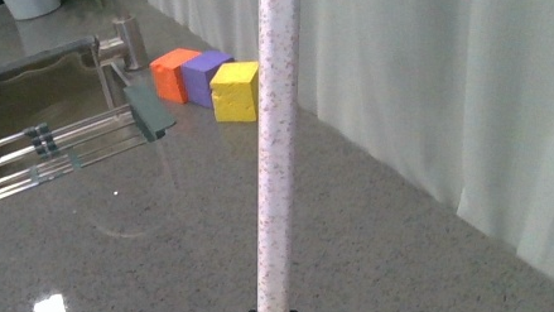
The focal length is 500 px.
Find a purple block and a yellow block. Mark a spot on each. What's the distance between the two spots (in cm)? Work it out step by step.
Purple block: at (200, 68), depth ≈ 74.1 cm
Yellow block: at (234, 86), depth ≈ 68.4 cm
Gap in the image plane ≈ 6.3 cm
Depth gap = 74.1 - 68.4 = 5.7 cm
Distance = √(gap in the image plane² + depth gap²) = √(6.3² + 5.7²) = 8.5 cm
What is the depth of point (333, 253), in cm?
47.3
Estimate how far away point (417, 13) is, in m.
0.441
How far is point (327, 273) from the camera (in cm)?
45.4
